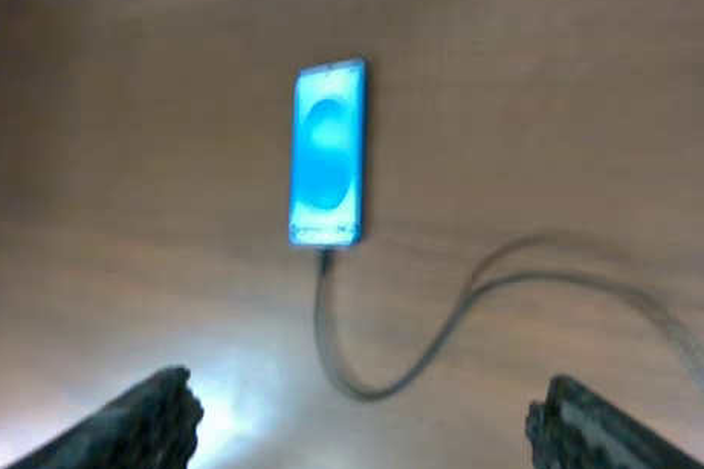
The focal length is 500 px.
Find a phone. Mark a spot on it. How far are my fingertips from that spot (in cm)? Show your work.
Where the fingertips would meet: pixel (368, 396), depth: about 9.5 cm
Phone: pixel (329, 100), depth: about 44.5 cm
Forward = object depth - fingertip depth = 44.5 - 9.5 = 35.0 cm
Right of the fingertips: about -3.6 cm
Down from the fingertips: about -13.7 cm
Distance = sqrt(forward^2 + right^2 + down^2) = sqrt(35.0^2 + (-3.6)^2 + (-13.7)^2) = 37.8 cm
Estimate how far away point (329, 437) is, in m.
0.43
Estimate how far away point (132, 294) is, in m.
0.58
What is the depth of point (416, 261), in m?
0.40
